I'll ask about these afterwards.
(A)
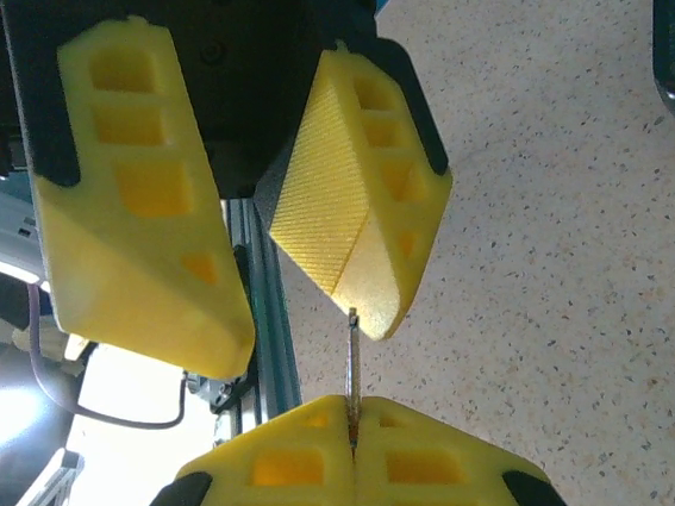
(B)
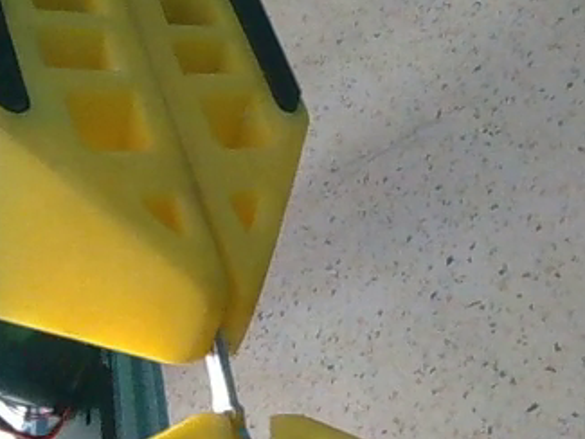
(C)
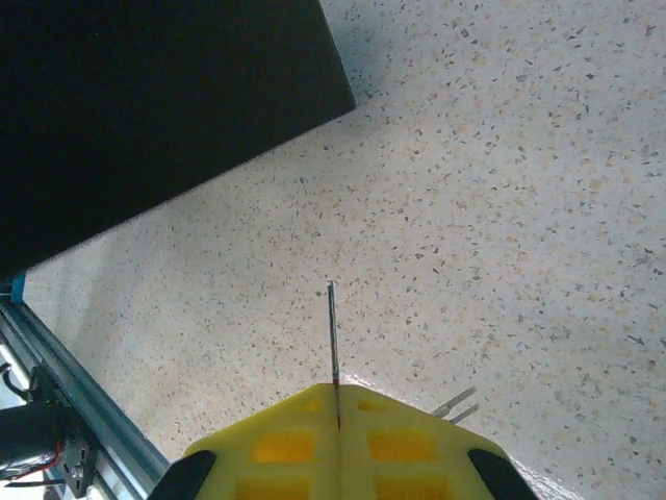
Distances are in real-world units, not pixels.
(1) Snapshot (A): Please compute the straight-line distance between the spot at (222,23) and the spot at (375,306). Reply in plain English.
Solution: approx 7.7 centimetres
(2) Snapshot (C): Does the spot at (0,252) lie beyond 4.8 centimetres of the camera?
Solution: Yes
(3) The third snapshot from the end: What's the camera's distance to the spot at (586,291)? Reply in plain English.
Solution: Its depth is about 22.5 centimetres.
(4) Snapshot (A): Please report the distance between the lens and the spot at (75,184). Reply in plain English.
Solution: 6.9 centimetres.
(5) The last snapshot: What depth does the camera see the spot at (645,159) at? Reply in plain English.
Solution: The spot at (645,159) sits about 15.5 centimetres away.
